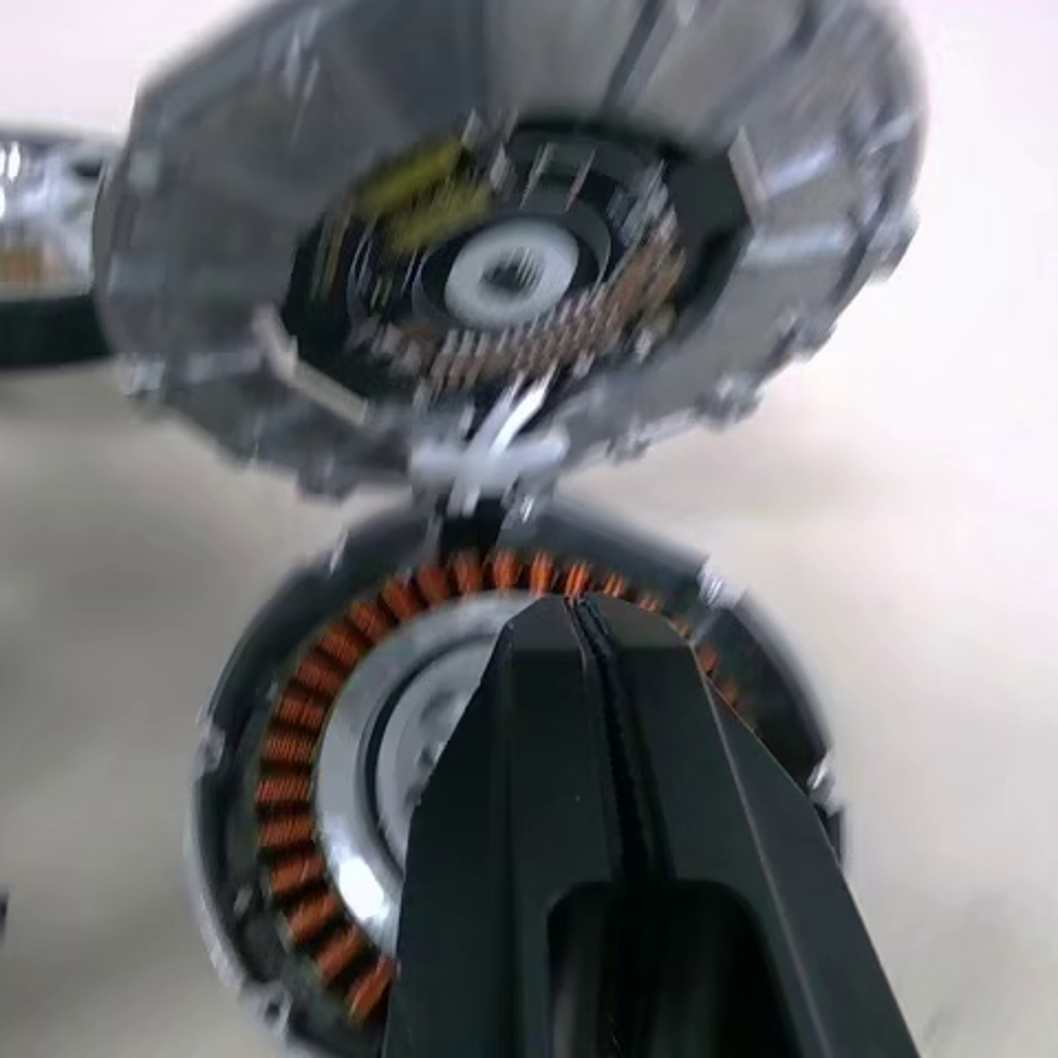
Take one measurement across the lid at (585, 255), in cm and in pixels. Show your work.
True size ≈ 9.3 cm
Endpoints: (95, 255), (898, 255)
Apparent size = 898 - 95 = 803 px
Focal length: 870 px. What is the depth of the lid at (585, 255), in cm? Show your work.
Distance = focal length × true size / apparent size = 870 × 9.3 / 803 = 10.1 cm
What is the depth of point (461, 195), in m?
0.09
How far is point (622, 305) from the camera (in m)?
0.12
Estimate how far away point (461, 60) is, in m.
0.07
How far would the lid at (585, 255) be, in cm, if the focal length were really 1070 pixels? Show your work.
Distance = focal length × true size / apparent size = 1070 × 9.3 / 803 = 12.4 cm
